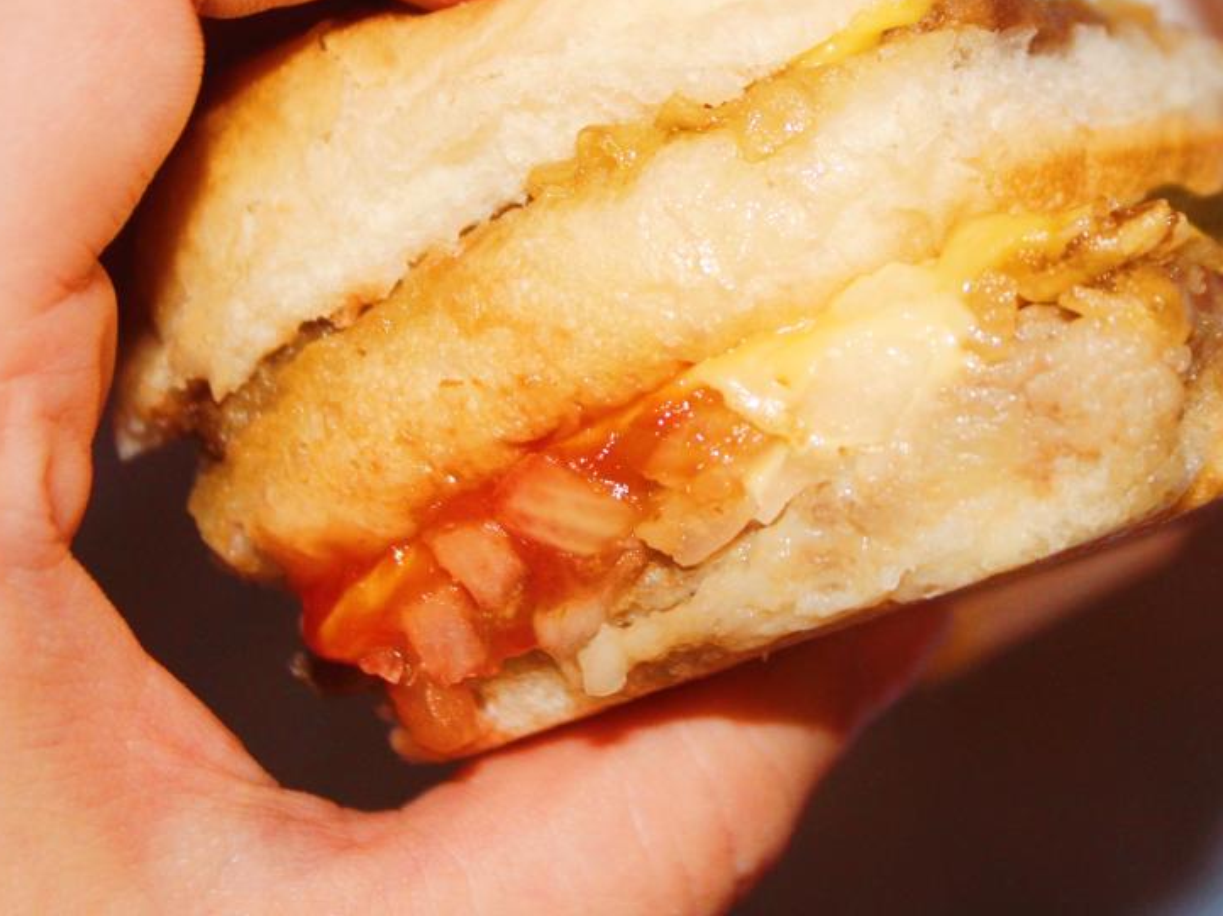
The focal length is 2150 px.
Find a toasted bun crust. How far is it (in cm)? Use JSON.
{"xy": [493, 105], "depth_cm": 16.6}
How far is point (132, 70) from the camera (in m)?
0.16
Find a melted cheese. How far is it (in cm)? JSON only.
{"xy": [871, 344], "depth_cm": 15.6}
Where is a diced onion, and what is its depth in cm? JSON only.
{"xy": [561, 508], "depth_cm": 16.4}
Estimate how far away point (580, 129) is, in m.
0.17
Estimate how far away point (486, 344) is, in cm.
16.4
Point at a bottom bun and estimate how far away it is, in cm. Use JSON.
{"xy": [969, 485], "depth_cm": 15.7}
